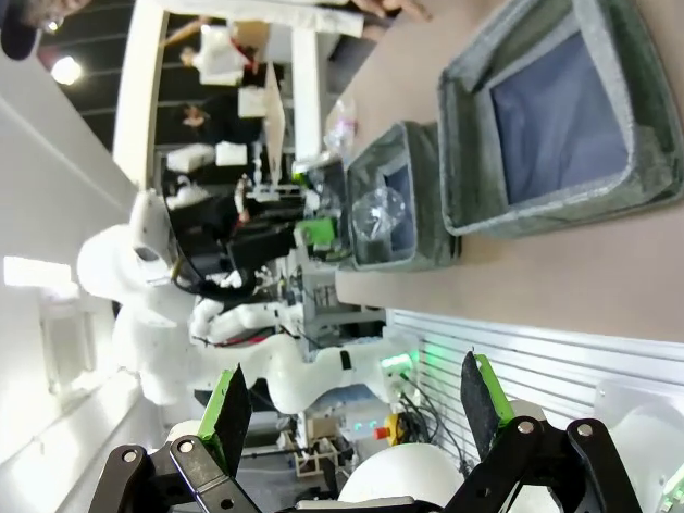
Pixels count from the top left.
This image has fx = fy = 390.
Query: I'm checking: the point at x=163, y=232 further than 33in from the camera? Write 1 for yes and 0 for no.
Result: 0
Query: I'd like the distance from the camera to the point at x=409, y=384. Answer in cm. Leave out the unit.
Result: 103.4
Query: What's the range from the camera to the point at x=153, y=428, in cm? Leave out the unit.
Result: 452.1
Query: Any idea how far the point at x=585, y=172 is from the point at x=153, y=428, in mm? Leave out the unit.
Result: 5534
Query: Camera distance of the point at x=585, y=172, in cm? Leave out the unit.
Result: 33.9
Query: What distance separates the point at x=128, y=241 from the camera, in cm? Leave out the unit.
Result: 41.8
